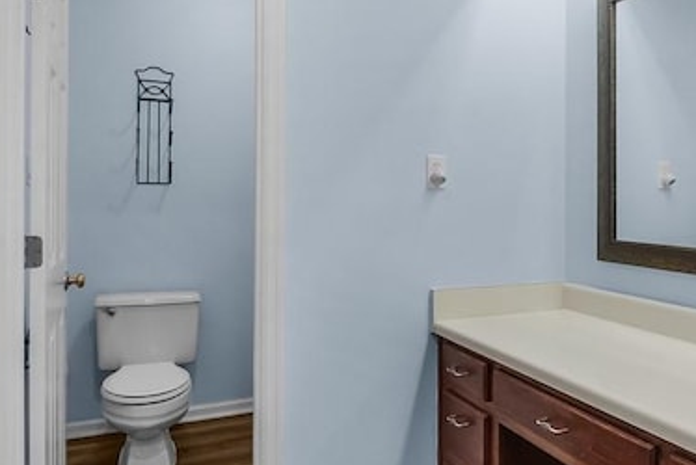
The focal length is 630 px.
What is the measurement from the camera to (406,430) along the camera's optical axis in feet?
7.07

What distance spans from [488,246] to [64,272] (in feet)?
4.84

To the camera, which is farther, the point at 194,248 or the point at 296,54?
the point at 194,248

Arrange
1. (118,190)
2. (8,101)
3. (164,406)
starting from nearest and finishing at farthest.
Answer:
(8,101), (164,406), (118,190)

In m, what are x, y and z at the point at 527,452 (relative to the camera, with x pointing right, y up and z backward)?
(0.52, -0.63, -1.81)

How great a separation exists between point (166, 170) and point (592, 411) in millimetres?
2708

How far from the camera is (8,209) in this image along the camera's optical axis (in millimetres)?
1747

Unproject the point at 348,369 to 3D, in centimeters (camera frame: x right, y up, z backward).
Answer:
(1, -43, -208)

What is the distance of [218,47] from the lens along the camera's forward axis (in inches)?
139

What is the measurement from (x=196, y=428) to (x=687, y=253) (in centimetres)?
267

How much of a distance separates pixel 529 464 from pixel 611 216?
0.83 m

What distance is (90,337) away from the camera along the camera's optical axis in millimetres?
3460

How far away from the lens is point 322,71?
6.45 ft

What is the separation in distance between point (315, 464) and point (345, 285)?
1.84 feet

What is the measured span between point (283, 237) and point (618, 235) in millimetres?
1096

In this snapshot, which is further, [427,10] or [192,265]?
[192,265]

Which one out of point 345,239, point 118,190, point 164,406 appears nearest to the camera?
point 345,239

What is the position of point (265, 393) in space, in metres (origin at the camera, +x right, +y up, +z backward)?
(-0.24, -0.48, -2.01)

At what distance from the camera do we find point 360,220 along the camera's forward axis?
6.70 ft

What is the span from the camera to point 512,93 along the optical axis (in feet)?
7.21

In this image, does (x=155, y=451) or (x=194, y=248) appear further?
(x=194, y=248)

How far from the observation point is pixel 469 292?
2.17 meters

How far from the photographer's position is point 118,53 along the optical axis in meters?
3.39
